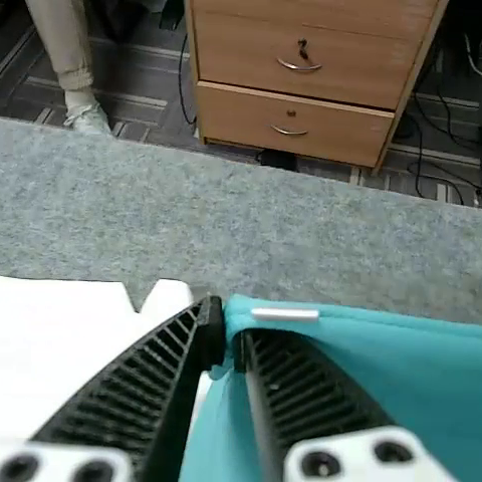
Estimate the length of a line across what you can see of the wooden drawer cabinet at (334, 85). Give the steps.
Physical size ≈ 54.3 cm
Opposite edges: (194, 85), (414, 85)
Size in the image = 414 − 194 = 220 px
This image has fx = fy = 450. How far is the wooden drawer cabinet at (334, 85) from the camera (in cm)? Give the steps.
Distance from the camera = focal length × physical size ÷ size in the image = 450 × 54.3 ÷ 220 = 111.1 cm
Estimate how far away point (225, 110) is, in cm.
124.8
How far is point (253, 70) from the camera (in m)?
1.129
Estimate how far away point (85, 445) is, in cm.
7.9
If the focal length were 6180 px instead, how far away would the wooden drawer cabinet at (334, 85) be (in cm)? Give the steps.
Distance from the camera = focal length × physical size ÷ size in the image = 6180 × 54.3 ÷ 220 = 1525.3 cm
